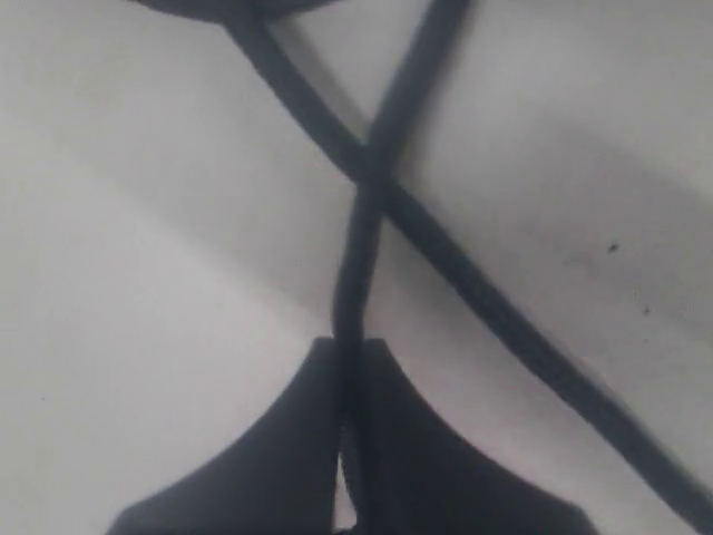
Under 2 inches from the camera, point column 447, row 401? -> no
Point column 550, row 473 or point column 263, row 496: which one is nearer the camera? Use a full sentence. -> Comparing how far point column 550, row 473 and point column 263, row 496 are from the camera, the nearer is point column 263, row 496.
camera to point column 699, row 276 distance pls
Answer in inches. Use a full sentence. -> The camera is separated from point column 699, row 276 by 4.0 inches.
